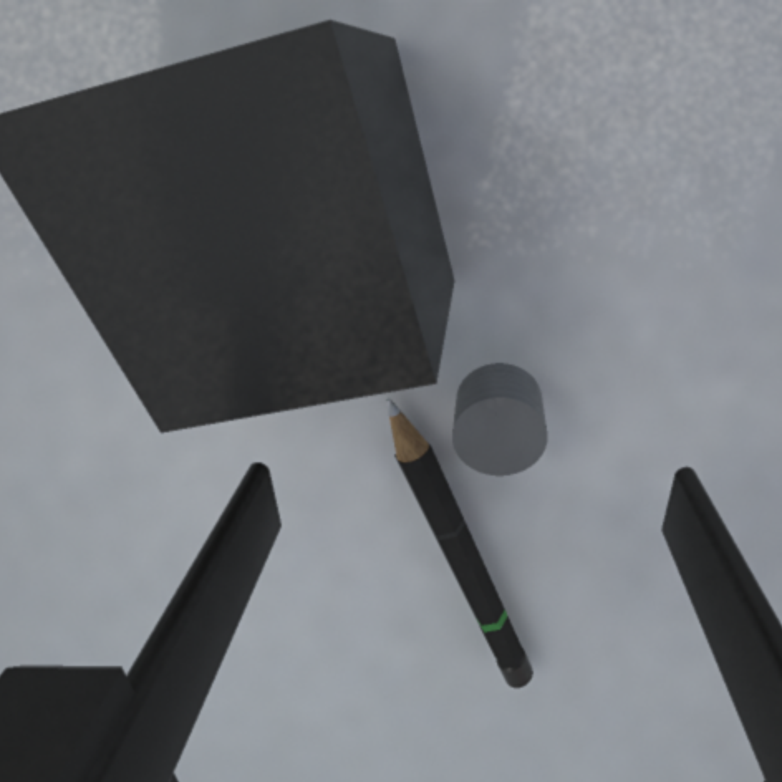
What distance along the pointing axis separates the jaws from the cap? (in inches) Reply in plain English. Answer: Roughly 0.7 inches ahead of the tips.
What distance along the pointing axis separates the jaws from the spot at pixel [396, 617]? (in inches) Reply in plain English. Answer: Roughly 1.5 inches ahead of the tips.
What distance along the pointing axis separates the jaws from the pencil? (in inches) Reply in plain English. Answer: Roughly 1.0 inches ahead of the tips.
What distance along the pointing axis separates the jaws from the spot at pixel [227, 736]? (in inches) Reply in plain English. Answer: Roughly 1.6 inches ahead of the tips.
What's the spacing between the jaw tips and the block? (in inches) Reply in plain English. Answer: I estimate 2.7 inches.
